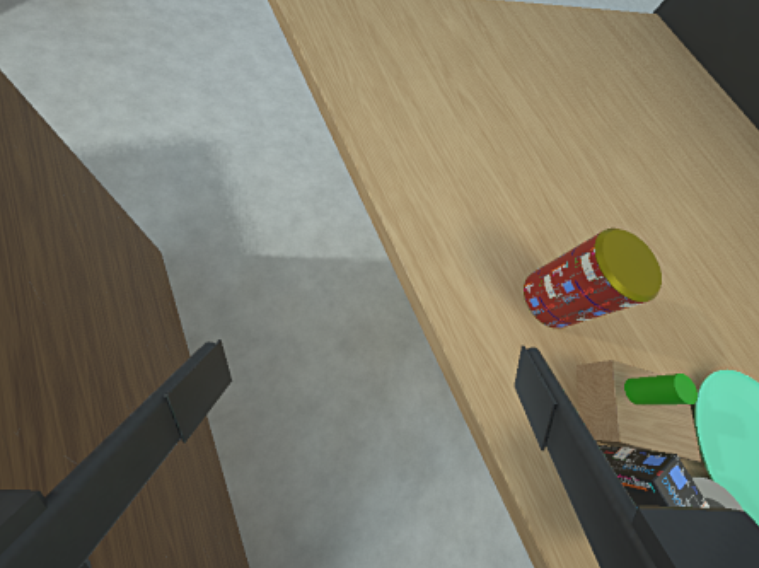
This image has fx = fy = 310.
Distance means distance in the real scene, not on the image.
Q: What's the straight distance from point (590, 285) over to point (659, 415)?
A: 15.2 cm.
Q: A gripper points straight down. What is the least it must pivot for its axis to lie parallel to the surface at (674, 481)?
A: 90 deg.
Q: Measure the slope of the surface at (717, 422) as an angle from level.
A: 0 deg.
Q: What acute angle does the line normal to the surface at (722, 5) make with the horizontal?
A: 0 deg.
